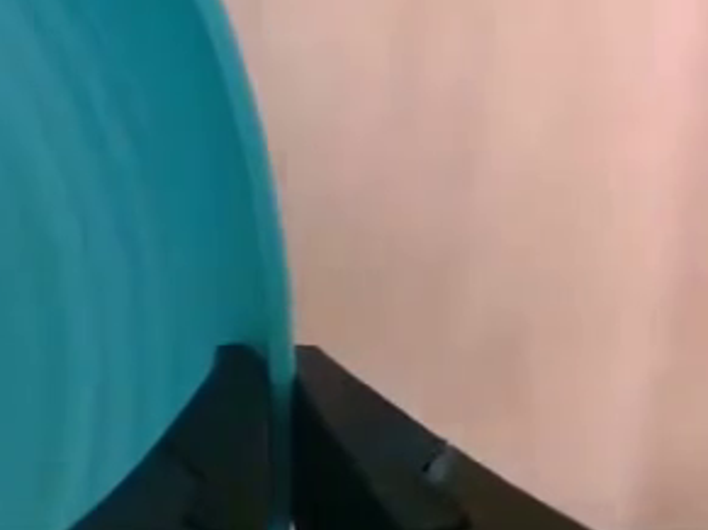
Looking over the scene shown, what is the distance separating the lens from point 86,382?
0.438ft

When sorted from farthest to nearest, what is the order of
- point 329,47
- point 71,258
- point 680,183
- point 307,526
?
1. point 680,183
2. point 329,47
3. point 71,258
4. point 307,526

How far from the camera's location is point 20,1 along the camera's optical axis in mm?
123

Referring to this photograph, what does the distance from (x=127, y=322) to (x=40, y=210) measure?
25 mm

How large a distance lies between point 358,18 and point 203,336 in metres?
0.075

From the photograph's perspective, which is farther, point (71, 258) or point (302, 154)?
point (302, 154)

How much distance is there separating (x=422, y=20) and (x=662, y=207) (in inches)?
2.69

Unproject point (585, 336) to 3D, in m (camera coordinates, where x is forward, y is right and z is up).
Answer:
(0.189, 0.049, -0.016)

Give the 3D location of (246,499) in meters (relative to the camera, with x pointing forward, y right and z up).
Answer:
(0.065, -0.009, -0.019)

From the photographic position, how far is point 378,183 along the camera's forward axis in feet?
0.557

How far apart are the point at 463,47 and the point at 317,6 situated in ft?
0.105

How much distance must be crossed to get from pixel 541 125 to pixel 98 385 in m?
0.107

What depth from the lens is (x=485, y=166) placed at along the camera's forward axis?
17.6 centimetres

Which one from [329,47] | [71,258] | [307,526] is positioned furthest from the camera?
[329,47]

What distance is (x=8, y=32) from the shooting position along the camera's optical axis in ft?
0.405

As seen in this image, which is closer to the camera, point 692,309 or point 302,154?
point 302,154

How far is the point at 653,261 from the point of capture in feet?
0.625

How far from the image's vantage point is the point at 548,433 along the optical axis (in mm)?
190

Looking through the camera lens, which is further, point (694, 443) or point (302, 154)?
point (694, 443)

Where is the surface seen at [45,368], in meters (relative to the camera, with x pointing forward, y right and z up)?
(0.133, -0.054, -0.018)

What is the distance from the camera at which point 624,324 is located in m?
0.191

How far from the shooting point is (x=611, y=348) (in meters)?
0.191

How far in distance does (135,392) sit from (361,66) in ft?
0.265
